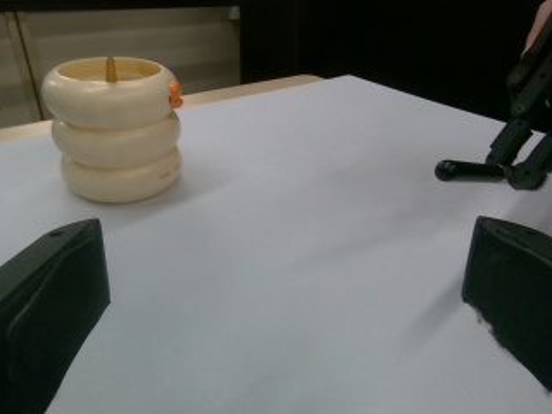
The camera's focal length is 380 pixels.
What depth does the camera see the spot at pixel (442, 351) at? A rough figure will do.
22 centimeters
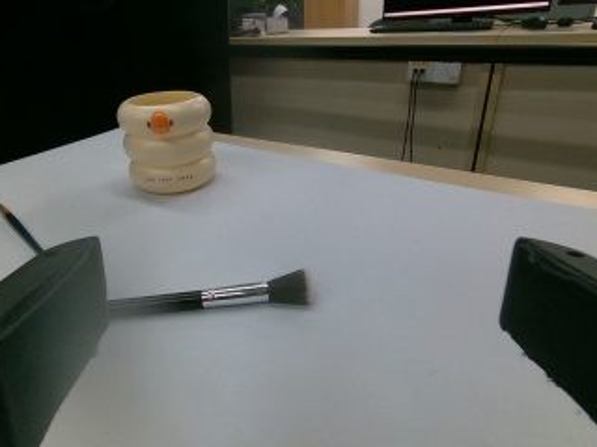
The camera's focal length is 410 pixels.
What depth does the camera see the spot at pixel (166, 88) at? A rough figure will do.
123 centimeters
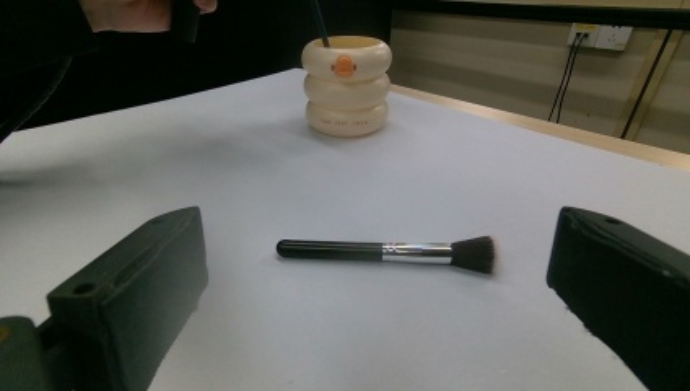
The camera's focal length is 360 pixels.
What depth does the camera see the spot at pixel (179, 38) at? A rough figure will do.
34 centimeters
